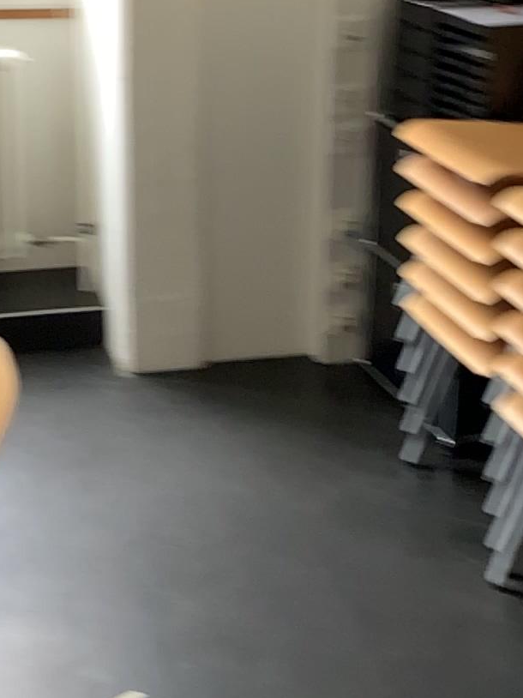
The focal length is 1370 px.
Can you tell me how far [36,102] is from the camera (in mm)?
3926

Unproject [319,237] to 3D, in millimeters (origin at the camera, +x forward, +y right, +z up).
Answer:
(3699, 157, 303)

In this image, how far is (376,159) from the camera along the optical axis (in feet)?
11.3

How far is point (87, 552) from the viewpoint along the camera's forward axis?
2915 millimetres

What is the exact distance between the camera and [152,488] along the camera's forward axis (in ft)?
10.4

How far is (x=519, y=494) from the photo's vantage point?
2.76 meters

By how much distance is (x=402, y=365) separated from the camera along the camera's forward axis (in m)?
3.17

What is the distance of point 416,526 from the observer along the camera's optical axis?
10.0 ft

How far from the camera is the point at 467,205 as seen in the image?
259 centimetres

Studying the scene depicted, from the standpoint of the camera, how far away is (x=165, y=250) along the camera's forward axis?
3.60 m
